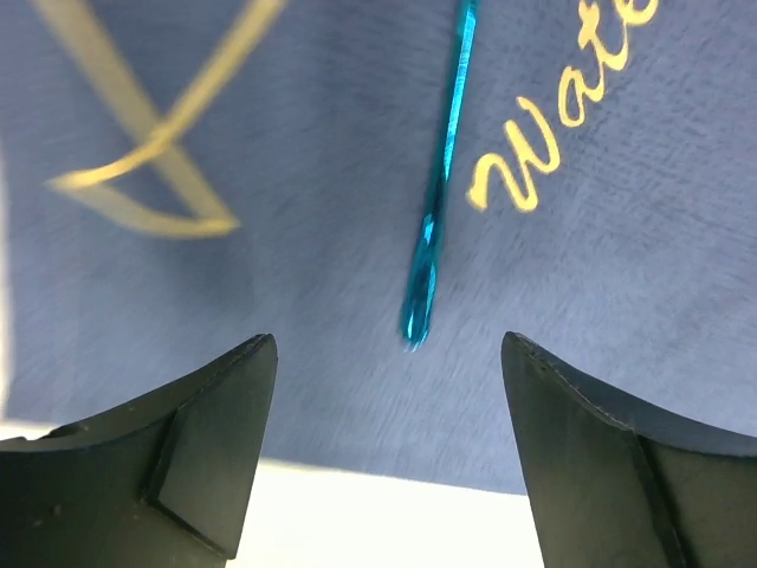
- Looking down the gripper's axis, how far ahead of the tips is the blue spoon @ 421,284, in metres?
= 0.028
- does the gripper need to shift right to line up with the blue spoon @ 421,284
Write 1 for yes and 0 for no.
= 1
